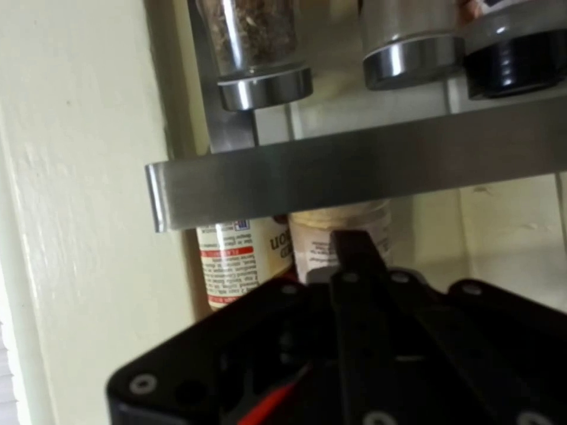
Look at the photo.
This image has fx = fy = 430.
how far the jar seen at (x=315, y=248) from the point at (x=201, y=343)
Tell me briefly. Around 0.083 m.
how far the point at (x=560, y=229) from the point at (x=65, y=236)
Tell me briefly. Around 0.254 m.
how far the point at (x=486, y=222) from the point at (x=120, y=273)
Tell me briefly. Around 0.191 m.
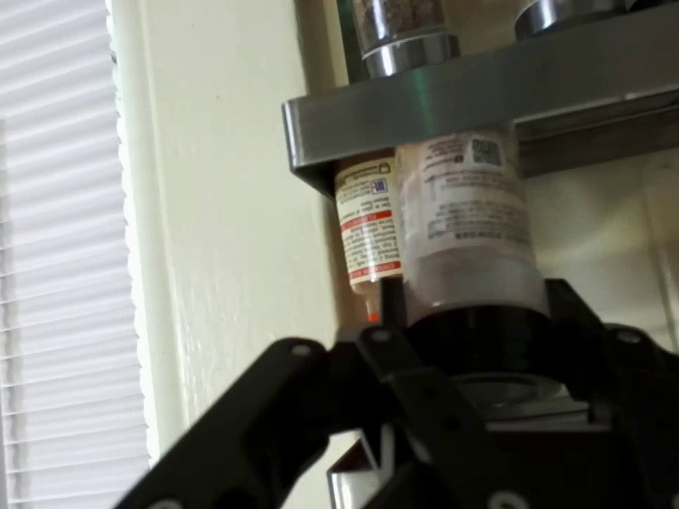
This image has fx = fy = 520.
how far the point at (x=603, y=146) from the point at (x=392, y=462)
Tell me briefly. Around 0.191 m.
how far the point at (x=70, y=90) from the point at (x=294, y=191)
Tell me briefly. Around 0.273 m.
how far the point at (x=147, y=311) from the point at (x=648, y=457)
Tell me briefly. Around 0.361 m.
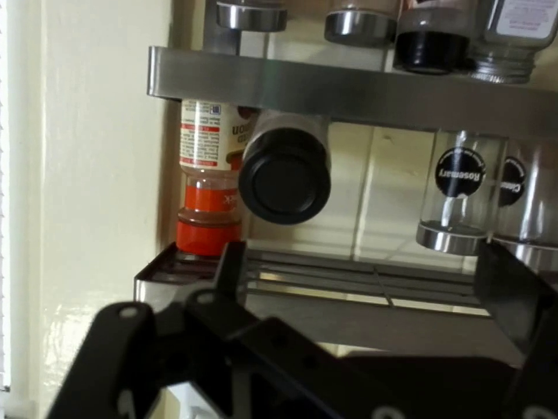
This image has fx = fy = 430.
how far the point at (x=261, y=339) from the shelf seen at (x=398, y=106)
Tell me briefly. Around 0.164 m.
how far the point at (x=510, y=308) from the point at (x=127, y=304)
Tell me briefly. Around 0.115 m.
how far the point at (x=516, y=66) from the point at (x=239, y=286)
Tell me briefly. Around 0.226 m.
